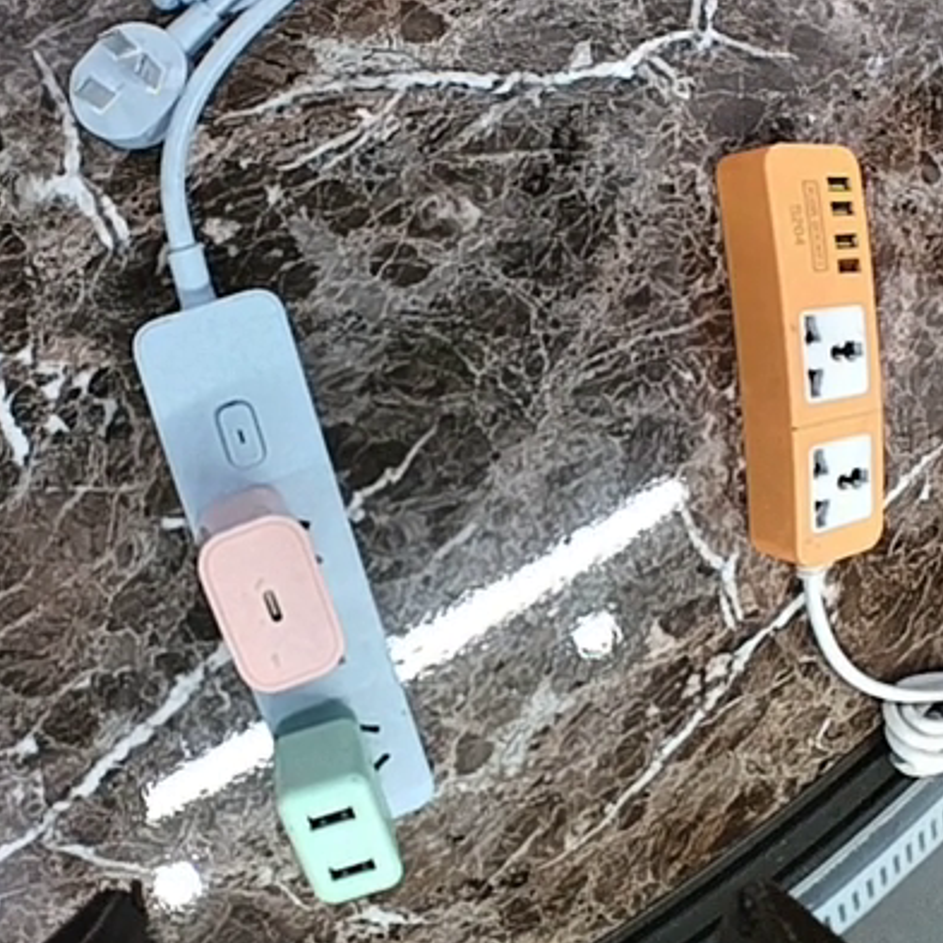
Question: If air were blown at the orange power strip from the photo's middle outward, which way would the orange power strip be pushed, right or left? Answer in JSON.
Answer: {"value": "right"}

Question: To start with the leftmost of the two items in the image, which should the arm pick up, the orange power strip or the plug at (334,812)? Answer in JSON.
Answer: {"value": "the plug"}

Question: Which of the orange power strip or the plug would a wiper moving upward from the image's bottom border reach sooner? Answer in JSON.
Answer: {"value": "the plug"}

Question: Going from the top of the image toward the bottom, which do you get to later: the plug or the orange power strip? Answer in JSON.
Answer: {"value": "the plug"}

